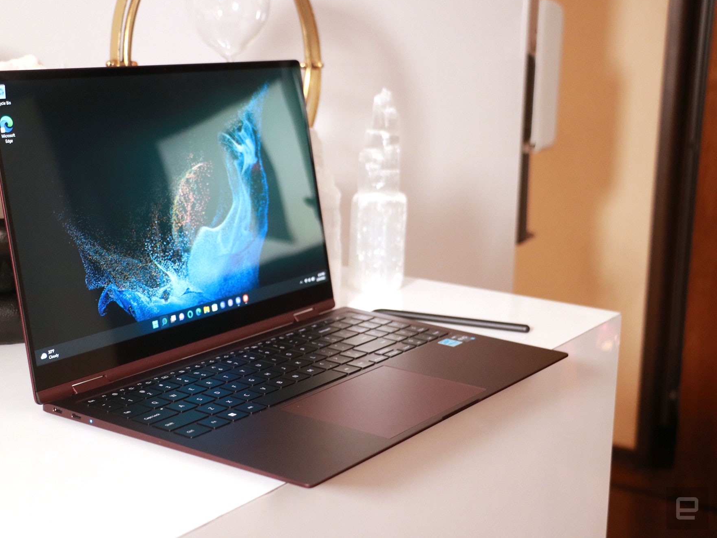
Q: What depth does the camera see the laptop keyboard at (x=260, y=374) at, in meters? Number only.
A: 0.813
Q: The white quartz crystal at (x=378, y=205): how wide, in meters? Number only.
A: 0.051
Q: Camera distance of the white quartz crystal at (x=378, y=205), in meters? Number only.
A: 1.089
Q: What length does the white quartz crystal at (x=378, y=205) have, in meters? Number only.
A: 0.189
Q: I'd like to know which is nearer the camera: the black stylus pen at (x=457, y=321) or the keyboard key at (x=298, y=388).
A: keyboard key
